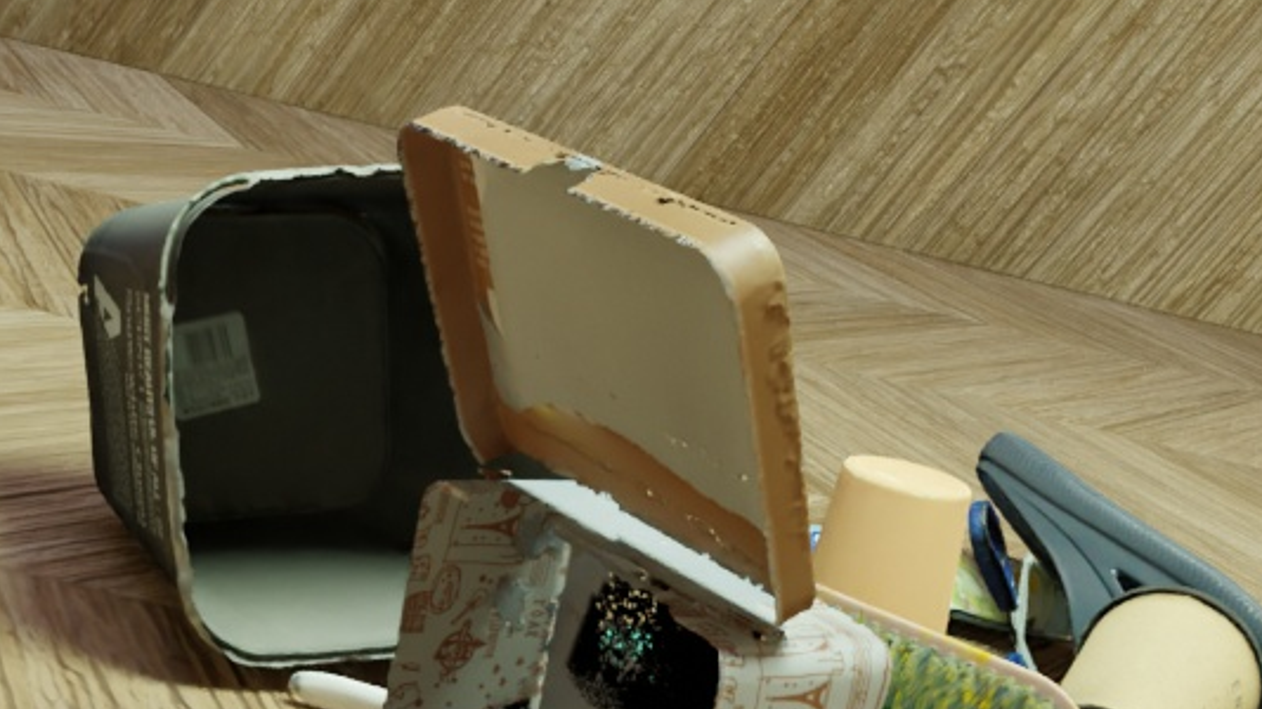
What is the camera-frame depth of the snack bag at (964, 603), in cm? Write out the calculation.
Edges: (816, 545), (1066, 611)
Real size across the line of sight: about 14.3 cm
Apparent size = sqrt((1066 - 816)^2 + (611 - 545)^2) = 259 px
Focal length: about 2170 px
Distance = focal length * real size / apparent size = 2170 * 14.3 / 259 = 119.8 cm
